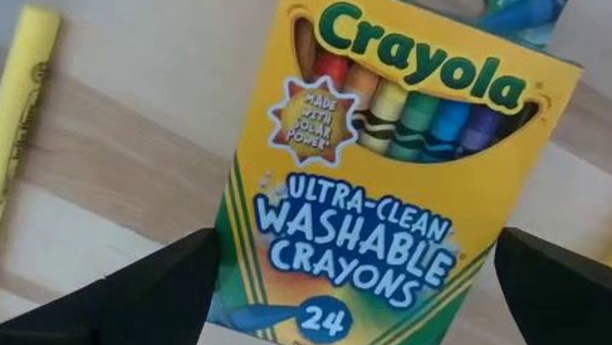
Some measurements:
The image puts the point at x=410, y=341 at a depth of 10.7 cm.
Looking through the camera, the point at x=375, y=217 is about 9.8 cm away.
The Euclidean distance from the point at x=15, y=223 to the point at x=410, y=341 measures 13.2 cm.
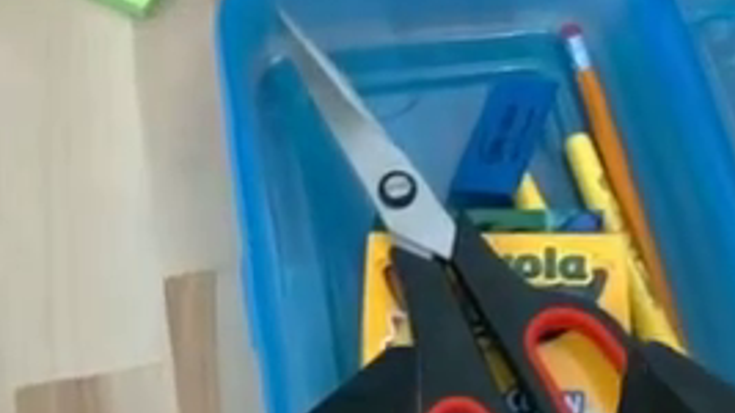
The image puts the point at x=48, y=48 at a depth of 30.4 cm.
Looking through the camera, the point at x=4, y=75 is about 29.8 cm away.
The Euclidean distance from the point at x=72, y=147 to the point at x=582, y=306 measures 16.7 cm.
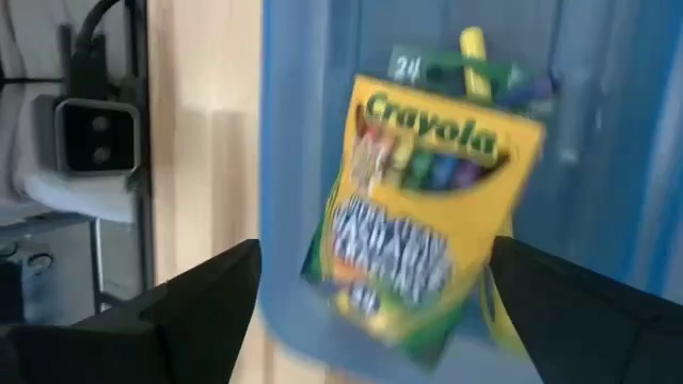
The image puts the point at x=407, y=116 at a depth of 12.3 cm.
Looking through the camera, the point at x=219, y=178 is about 21.9 cm away.
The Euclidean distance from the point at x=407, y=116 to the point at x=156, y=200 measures 20.3 cm.
